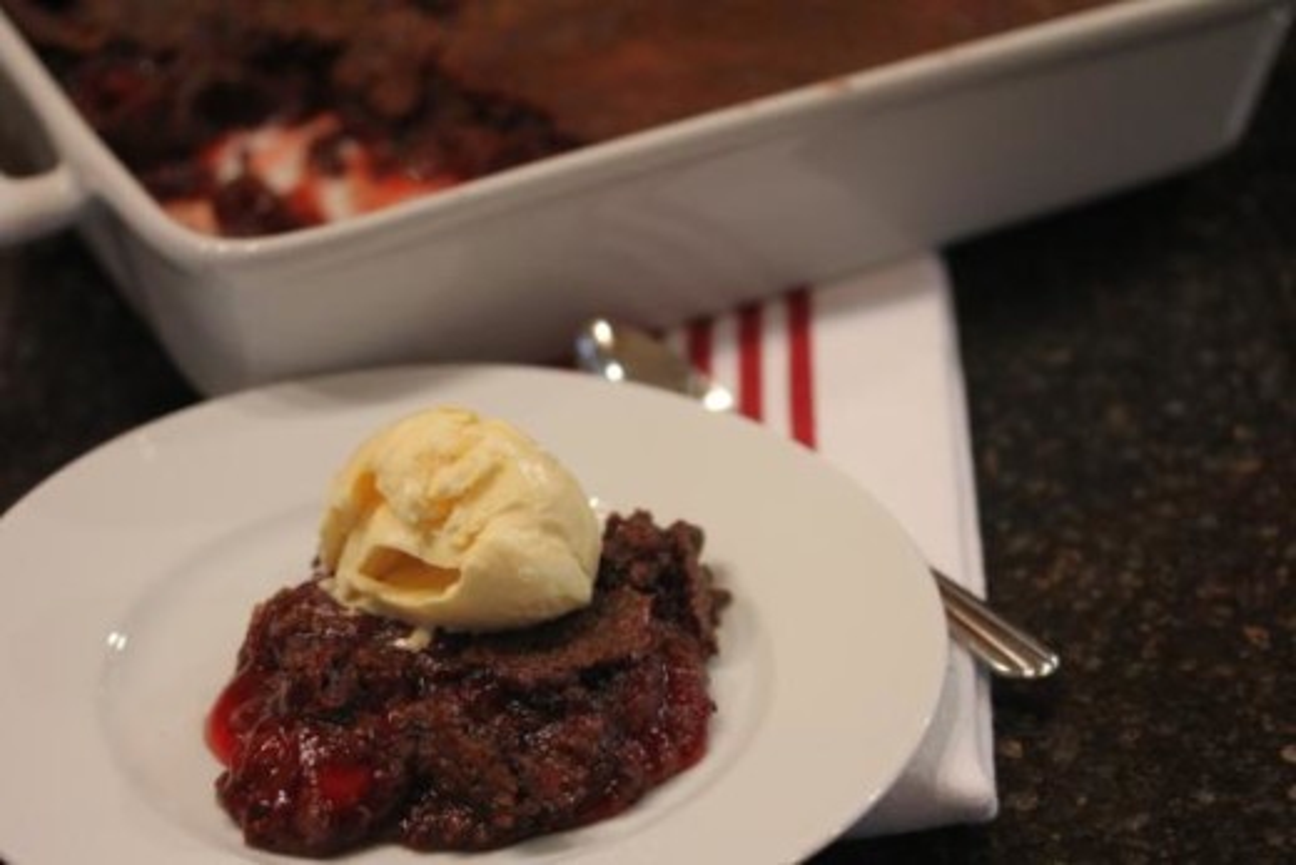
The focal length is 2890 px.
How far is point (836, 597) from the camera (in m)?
0.694
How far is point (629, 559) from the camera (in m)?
0.687
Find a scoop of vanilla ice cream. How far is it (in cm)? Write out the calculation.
Pixel: (459, 527)
Edges: (327, 509), (599, 544)
Size in pixels = √((599 − 327)² + (544 − 509)²) = 274 px
True size ≈ 6.4 cm
Distance from the camera = focal length × true size / size in pixels = 2890 × 6.4 / 274 = 67.5 cm
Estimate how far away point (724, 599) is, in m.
0.702
